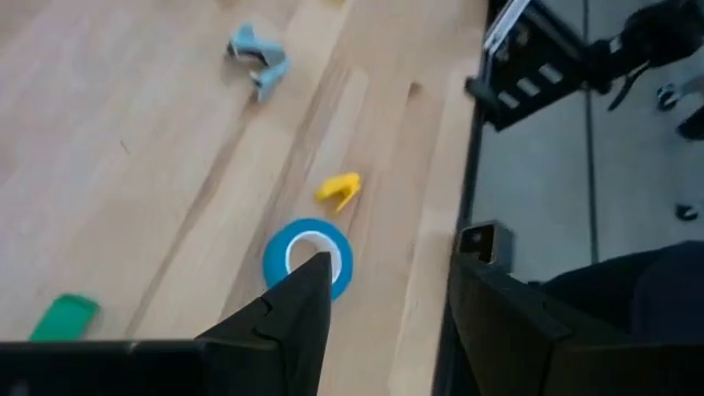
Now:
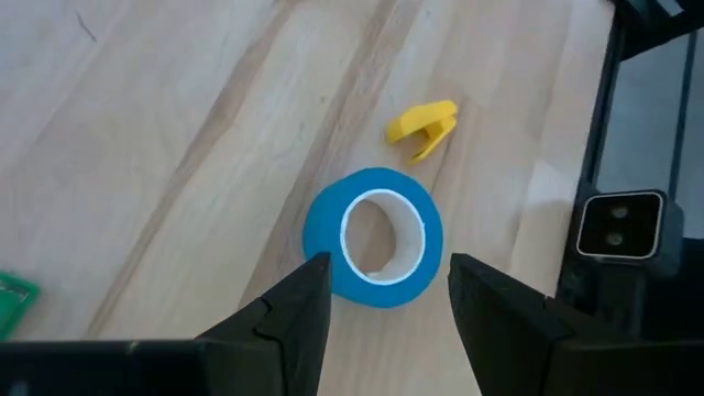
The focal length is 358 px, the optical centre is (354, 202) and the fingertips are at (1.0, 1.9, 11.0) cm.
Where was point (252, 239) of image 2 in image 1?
[229, 268]
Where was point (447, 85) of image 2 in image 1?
[356, 159]
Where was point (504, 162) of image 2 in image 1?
[400, 207]
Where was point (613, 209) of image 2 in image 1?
[473, 235]
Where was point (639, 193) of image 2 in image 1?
[486, 223]
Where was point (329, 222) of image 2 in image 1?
[278, 253]
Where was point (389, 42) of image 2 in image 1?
[314, 136]
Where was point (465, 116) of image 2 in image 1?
[370, 178]
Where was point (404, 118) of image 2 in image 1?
[325, 184]
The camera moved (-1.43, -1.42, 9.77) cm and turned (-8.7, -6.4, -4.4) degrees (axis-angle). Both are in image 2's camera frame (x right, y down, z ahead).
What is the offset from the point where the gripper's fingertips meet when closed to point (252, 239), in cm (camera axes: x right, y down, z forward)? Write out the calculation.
Same point in image 1: (229, 268)
Lens distortion: small
Corrected for the turn = (229, 268) rotated by (8.7, 6.4, 4.4) degrees = (271, 204)
Disparity in y = 204 - 239 = -35 px
Pixels from centre = 204 - 202 = 2 px
Depth = (focal length × move down - pixels from centre × move ahead) / disparity = (358 × (-1.42) - 2 × 9.77) / (-35) = (-508.36 - 19.54) / (-35) = -527.9 / (-35) = 15.1 cm
Right of the camera = (x - centre x) × depth / focal length = (252 - 354) × 15.1 / 358 = -4.3 cm
Down from the camera = (y - centre y) × depth / focal length = (239 - 202) × 15.1 / 358 = 1.6 cm
Offset = (right, down, depth) - fingertips = (-4.3, 1.6, 15.1) - (1.0, 1.9, 11.0) = (-5.3, -0.3, 4.1) cm
Would closing now pinch that exact spot? no
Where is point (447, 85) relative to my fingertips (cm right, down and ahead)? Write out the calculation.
Same point in image 1: (356, 159)
Lens distortion: small
Corrected for the turn = (356, 159) rotated by (8.7, 6.4, 4.4) degrees = (402, 104)
Disparity in x = 402 - 447 = -45 px
Pixels from centre = 402 - 354 = 48 px
Depth = (focal length × move right - pixels from centre × move ahead) / disparity = (358 × (-1.43) - 48 × 9.77) / (-45) = (-511.94 - 468.96) / (-45) = -980.9 / (-45) = 21.8 cm
Right of the camera = (x - centre x) × depth / focal length = (447 - 354) × 21.8 / 358 = 5.7 cm
Down from the camera = (y - centre y) × depth / focal length = (85 - 202) × 21.8 / 358 = -7.1 cm
Offset = (right, down, depth) - fingertips = (5.7, -7.1, 21.8) - (1.0, 1.9, 11.0) = (4.7, -9.0, 10.8) cm
Would closing now pinch that exact spot? no
